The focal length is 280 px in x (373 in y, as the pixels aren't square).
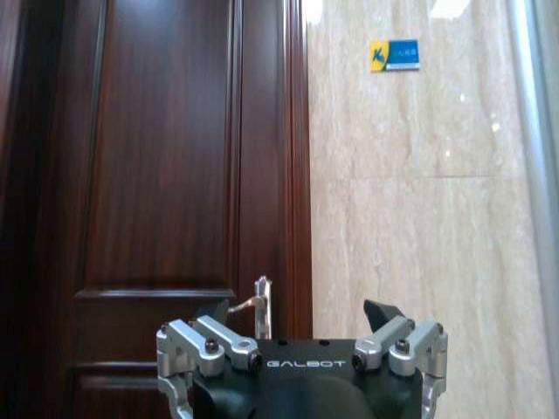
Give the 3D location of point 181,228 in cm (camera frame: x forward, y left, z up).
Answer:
(76.8, 27.2, -2.8)

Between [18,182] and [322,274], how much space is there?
79.4 centimetres

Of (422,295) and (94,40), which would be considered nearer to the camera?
(422,295)

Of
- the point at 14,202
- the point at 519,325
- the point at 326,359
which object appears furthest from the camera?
the point at 14,202

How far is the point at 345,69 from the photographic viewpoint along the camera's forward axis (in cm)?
70.2

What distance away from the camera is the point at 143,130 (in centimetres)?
81.5

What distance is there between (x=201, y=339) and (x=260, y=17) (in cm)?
84.8

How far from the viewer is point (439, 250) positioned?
625 mm

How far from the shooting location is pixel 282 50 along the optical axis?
2.366 ft

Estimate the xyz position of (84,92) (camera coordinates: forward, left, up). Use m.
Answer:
(0.840, 0.588, 0.273)

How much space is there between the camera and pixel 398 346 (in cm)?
13.3

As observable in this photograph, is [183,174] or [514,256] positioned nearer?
[514,256]

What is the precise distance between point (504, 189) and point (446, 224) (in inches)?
5.75

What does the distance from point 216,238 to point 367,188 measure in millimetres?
397

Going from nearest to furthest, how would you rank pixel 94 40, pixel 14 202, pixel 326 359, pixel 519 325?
pixel 326 359 → pixel 519 325 → pixel 14 202 → pixel 94 40

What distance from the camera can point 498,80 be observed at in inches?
26.54

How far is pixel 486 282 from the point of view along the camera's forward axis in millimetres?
609

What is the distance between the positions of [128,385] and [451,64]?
1.00 metres

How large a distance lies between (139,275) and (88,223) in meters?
0.19

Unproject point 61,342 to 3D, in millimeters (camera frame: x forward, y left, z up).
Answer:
(741, 578, -253)

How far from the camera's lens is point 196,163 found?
31.15 inches

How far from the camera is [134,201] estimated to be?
2.581 feet

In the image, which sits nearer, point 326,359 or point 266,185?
point 326,359
